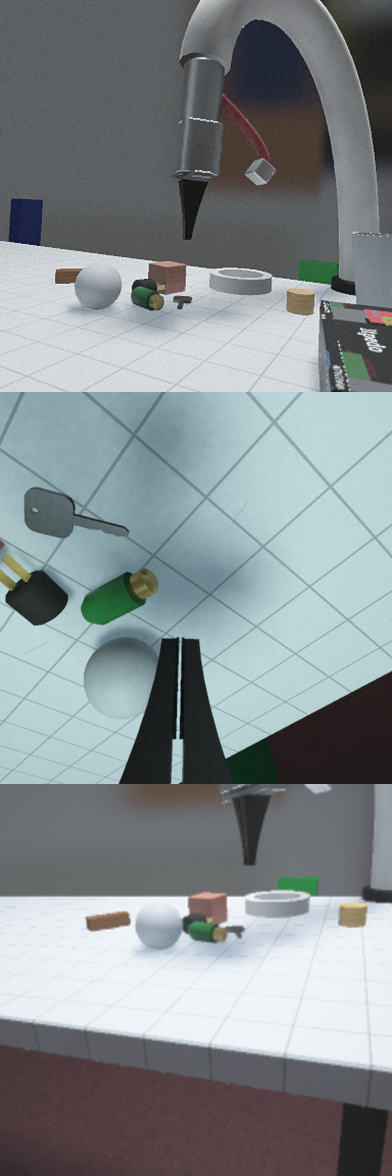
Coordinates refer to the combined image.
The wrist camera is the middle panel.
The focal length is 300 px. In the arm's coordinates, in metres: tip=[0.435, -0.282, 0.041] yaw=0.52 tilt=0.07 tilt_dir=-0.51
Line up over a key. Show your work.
Key: at (61, 515)
Spot straight below the gripper: (178, 532)
Gap right in the image ≈ -0.067 m
Gap up in the image ≈ 0.012 m
Image right, in the arm's axes = (cos(yaw), sin(yaw)) = (cos(0.52), sin(0.52)) = (0.868, 0.497)
Image up, in the arm's axes = (-sin(yaw), cos(yaw)) = (-0.497, 0.868)
Move = gap right * image right + gap up * image up = -0.067 * (0.868, 0.497) + 0.012 * (-0.497, 0.868) = (-0.064, -0.023) m
New position = tip + move = (0.435, -0.282) + (-0.064, -0.023) = (0.371, -0.305) m
Distance to move = sqrt((-0.064)^2 + (-0.023)^2) = 0.068 m
Lined up to begin with (within 0.02 m)? 0.068 >= 0.02, so no
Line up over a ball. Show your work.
Ball: at (121, 677)
Spot straight below the gripper: (178, 532)
Gap right in the image ≈ -0.036 m
Gap up in the image ≈ -0.079 m
Image right, in the arm's axes = (cos(yaw), sin(yaw)) = (cos(0.52), sin(0.52)) = (0.868, 0.497)
Image up, in the arm's axes = (-sin(yaw), cos(yaw)) = (-0.497, 0.868)
Move = gap right * image right + gap up * image up = -0.036 * (0.868, 0.497) + (-0.079) * (-0.497, 0.868) = (0.008, -0.086) m
New position = tip + move = (0.435, -0.282) + (0.008, -0.086) = (0.443, -0.368) m
Distance to move = sqrt(0.008^2 + (-0.086)^2) = 0.086 m
Lined up to begin with (within 0.02 m)? 0.086 >= 0.02, so no
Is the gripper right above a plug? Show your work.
Plug: at (118, 596)
Spot straight below the gripper: (178, 532)
Gap right in the image ≈ -0.035 m
Gap up in the image ≈ -0.032 m
Image right, in the arm's axes = (cos(yaw), sin(yaw)) = (cos(0.52), sin(0.52)) = (0.868, 0.497)
Image up, in the arm's axes = (-sin(yaw), cos(yaw)) = (-0.497, 0.868)
Move = gap right * image right + gap up * image up = -0.035 * (0.868, 0.497) + (-0.032) * (-0.497, 0.868) = (-0.014, -0.045) m
New position = tip + move = (0.435, -0.282) + (-0.014, -0.045) = (0.421, -0.327) m
Distance to move = sqrt((-0.014)^2 + (-0.045)^2) = 0.047 m
Lined up (within 0.02 m)? 0.047 >= 0.02, so no
